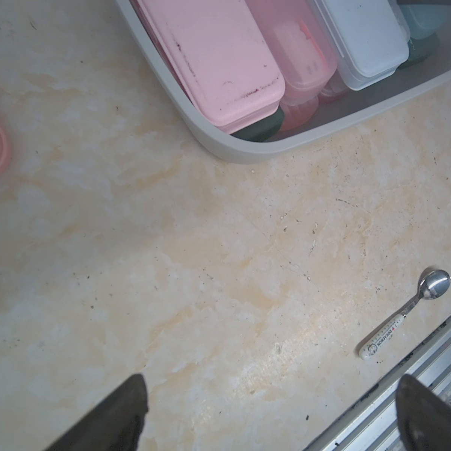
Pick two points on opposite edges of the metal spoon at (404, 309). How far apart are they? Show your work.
Real size ~ 16.8 cm
Endpoints: (359, 349), (447, 273)
Size in the image = sqrt((447 - 359)**2 + (349 - 273)**2) = 116 px
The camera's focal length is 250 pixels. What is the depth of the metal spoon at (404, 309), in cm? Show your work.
Distance from the camera = focal length * real size / size in the image = 250 * 16.8 / 116 = 36.2 cm
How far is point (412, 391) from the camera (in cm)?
8.2
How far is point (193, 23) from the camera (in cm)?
20.7
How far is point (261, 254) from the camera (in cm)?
30.1
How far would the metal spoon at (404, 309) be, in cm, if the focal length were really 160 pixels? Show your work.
Distance from the camera = focal length * real size / size in the image = 160 * 16.8 / 116 = 23.2 cm
